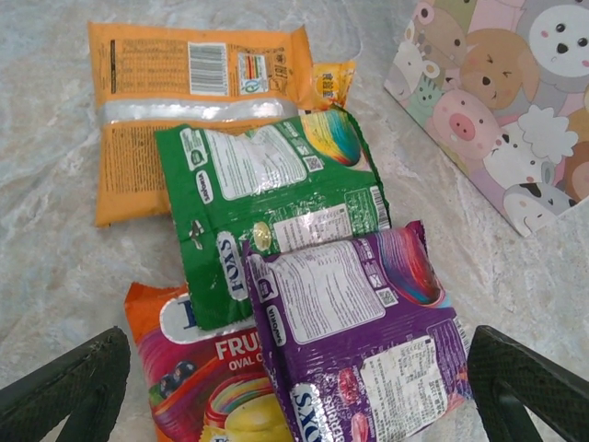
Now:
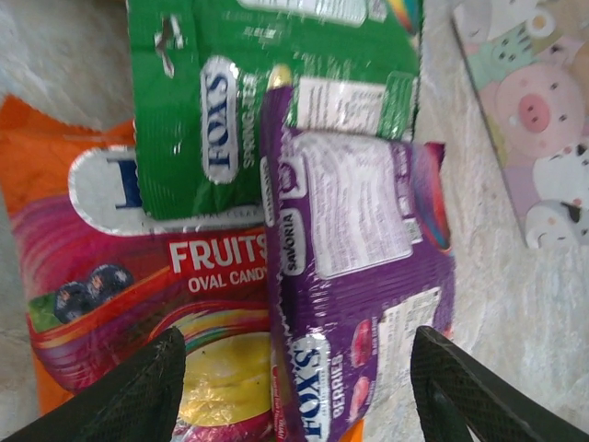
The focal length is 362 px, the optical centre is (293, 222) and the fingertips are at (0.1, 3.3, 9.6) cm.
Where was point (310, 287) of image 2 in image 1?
[292, 351]
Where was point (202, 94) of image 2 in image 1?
[219, 253]
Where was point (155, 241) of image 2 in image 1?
[207, 343]
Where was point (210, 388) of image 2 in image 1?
[250, 432]
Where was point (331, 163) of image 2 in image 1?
[295, 270]
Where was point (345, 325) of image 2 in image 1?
[327, 374]
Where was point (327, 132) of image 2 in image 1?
[304, 248]
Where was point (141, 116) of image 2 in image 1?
[189, 275]
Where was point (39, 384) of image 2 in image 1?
[158, 438]
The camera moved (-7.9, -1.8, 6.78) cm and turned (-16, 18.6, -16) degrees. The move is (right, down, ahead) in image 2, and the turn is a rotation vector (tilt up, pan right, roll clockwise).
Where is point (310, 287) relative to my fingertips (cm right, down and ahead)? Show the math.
In image 1: (292, 351)
Lens distortion: small
Corrected for the turn = (292, 351) rotated by (16, -18.6, 16) degrees = (152, 228)
Shift in x = 152 − 310 = -158 px
Pixels from centre = 152 − 293 = -141 px
Depth = (focal length × move right − pixels from centre × move ahead) / shift = (362 × (-7.9) − (-141) × 6.78) / (-158) = (-2859.8 − (-955.98)) / (-158) = -1903.82 / (-158) = 12.0 cm
Right of the camera = (x − centre x) × depth / focal length = (310 − 293) × 12.0 / 362 = 0.6 cm
Down from the camera = (y − centre y) × depth / focal length = (287 − 222) × 12.0 / 362 = 2.2 cm
Offset = (right, down, depth) − fingertips = (0.6, 2.2, 12.0) − (0.1, 3.3, 9.6) = (0.5, -1.1, 2.4) cm
Would the fingertips close on that exact spot? no
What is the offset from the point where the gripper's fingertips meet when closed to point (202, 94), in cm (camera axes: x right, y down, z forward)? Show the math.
In image 1: (219, 253)
Lens distortion: small
Corrected for the turn = (219, 253) rotated by (16, -18.6, 16) degrees = (88, 105)
Shift in x = 88 − 202 = -114 px
Pixels from centre = 88 − 293 = -205 px
Depth = (focal length × move right − pixels from centre × move ahead) / shift = (362 × (-7.9) − (-205) × 6.78) / (-114) = (-2859.8 − (-1389.9)) / (-114) = -1469.9 / (-114) = 12.9 cm
Right of the camera = (x − centre x) × depth / focal length = (202 − 293) × 12.9 / 362 = -3.2 cm
Down from the camera = (y − centre y) × depth / focal length = (94 − 222) × 12.9 / 362 = -4.6 cm
Offset = (right, down, depth) − fingertips = (-3.2, -4.6, 12.9) − (0.1, 3.3, 9.6) = (-3.3, -7.9, 3.3) cm
Would the fingertips close on that exact spot? no
